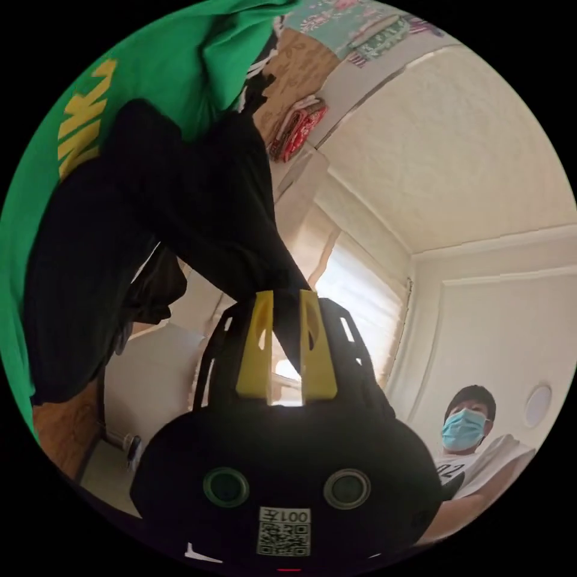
How far is the surface at column 350, row 306 from where the picture was taken? (in cm) Leave out the unit.
142.2
Would you say the surface at column 280, row 379 sits under 80 cm away from the camera?
No.
i need the depth for the surface at column 288, row 241
(in cm) Leave out the unit.
116.0
Please compute the straight-line distance between the surface at column 350, row 306 and the surface at column 288, row 241. (in cm) Leave out the unit.
76.2
